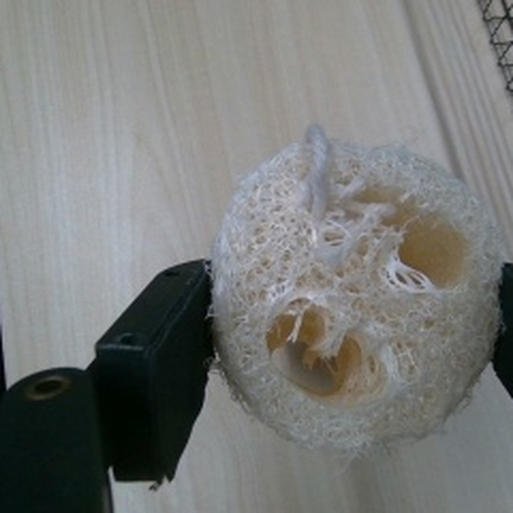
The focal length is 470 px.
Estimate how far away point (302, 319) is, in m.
0.086
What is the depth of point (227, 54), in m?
0.224
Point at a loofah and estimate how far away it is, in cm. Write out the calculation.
Location: (360, 244)
Opposite edges: (315, 445), (392, 147)
Size in pixels = sqrt((392 - 315)**2 + (445 - 147)**2) = 308 px
Real size ~ 5.9 cm
Distance from the camera = focal length * real size / size in pixels = 470 * 5.9 / 308 = 9.0 cm
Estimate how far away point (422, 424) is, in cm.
8.6
